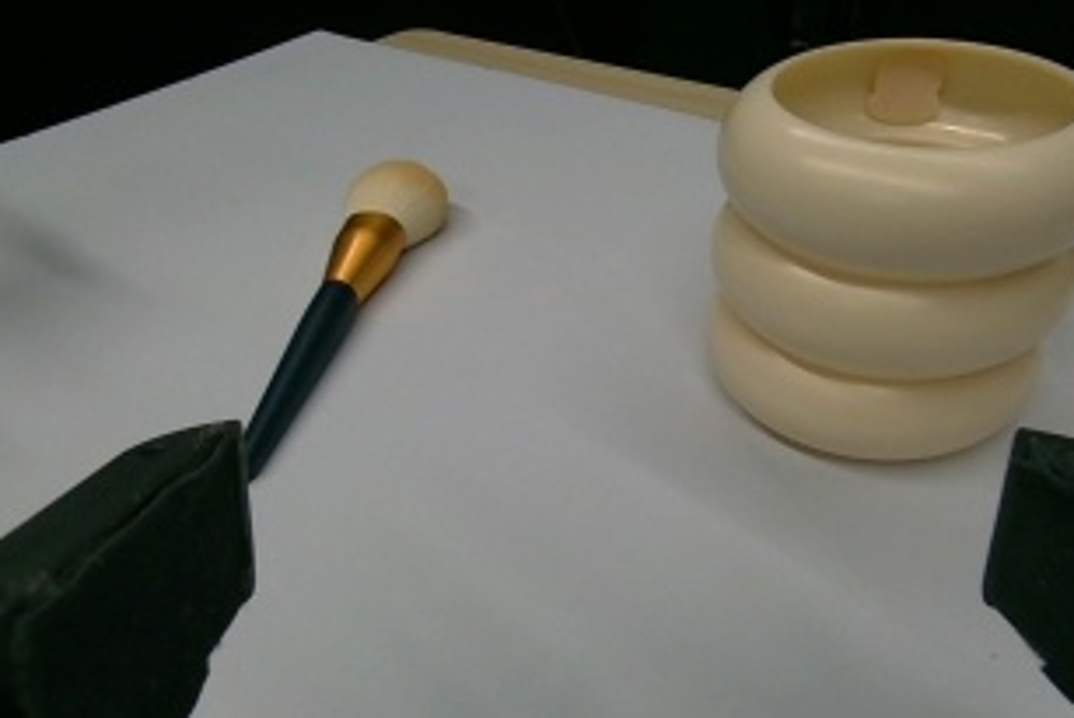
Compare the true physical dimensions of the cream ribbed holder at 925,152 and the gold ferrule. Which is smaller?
gold ferrule
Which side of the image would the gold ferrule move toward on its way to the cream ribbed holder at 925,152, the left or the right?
right
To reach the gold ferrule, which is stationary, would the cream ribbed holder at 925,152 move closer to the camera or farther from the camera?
farther
